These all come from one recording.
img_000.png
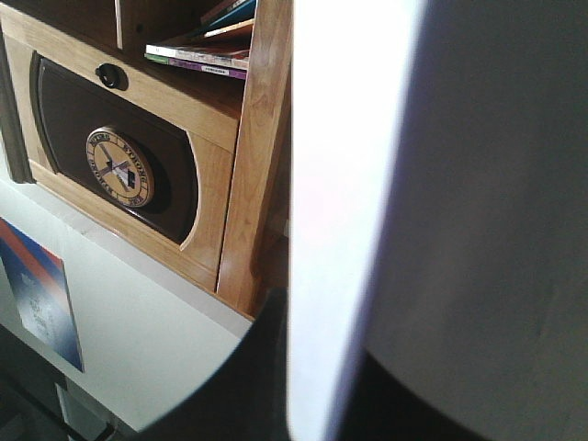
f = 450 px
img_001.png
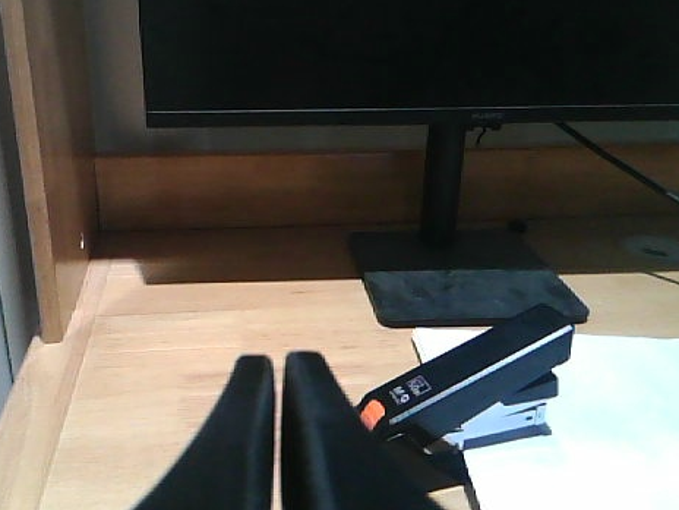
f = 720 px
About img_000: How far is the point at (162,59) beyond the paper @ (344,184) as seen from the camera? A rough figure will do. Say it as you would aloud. sixty centimetres
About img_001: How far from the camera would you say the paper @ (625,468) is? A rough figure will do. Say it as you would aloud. forty-four centimetres
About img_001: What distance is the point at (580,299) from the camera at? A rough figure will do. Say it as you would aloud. sixty-three centimetres
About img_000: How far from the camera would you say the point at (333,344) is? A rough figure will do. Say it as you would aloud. nine centimetres
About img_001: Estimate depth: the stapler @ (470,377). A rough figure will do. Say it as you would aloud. forty-two centimetres
